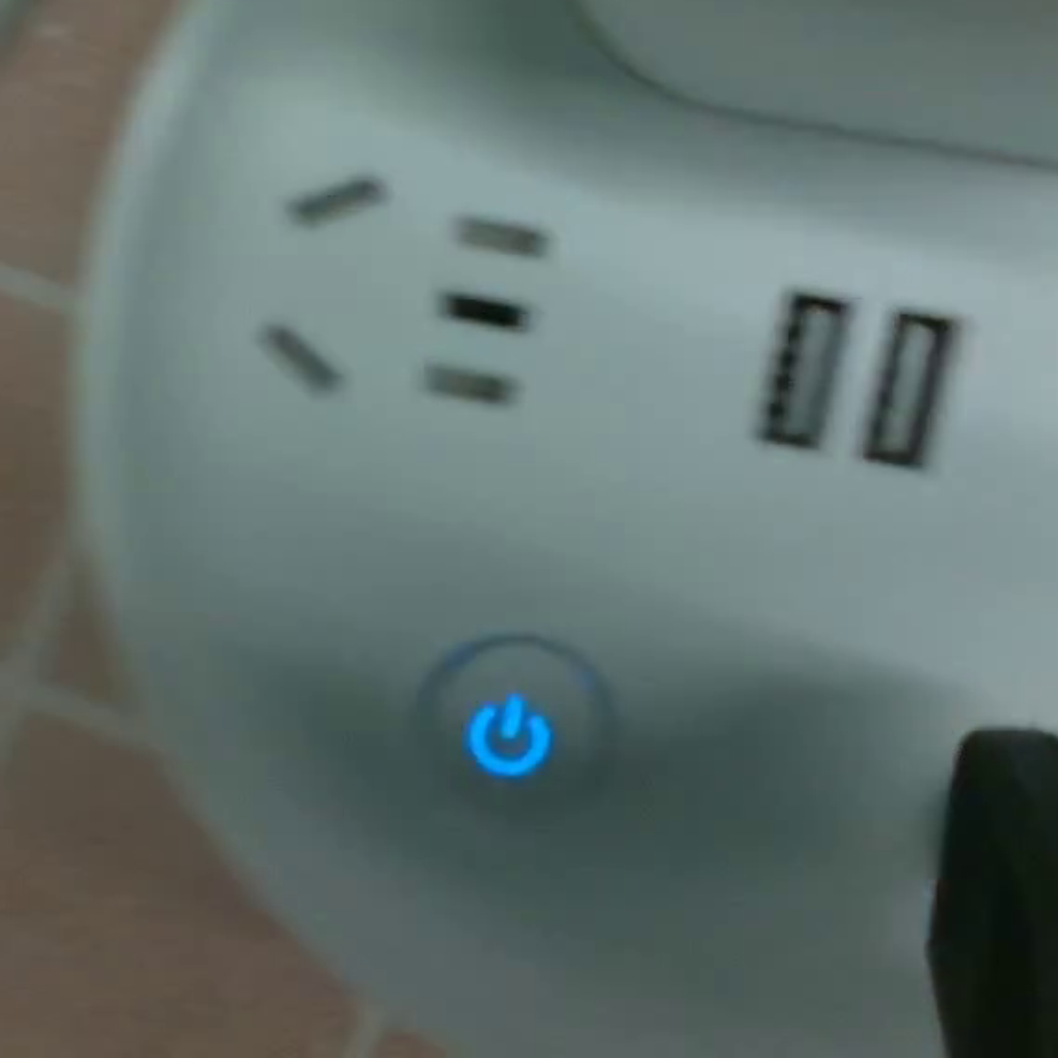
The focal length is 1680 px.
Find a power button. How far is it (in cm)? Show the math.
Location: (519, 711)
Edge pixels: (421, 714), (610, 714)
Span in the image = 610 − 421 = 189 px
Real span ≈ 1.6 cm
Depth = focal length × real span / span in the image = 1680 × 1.6 / 189 = 14.2 cm
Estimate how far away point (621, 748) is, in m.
0.141
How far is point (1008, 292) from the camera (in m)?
0.137
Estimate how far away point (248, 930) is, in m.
0.175
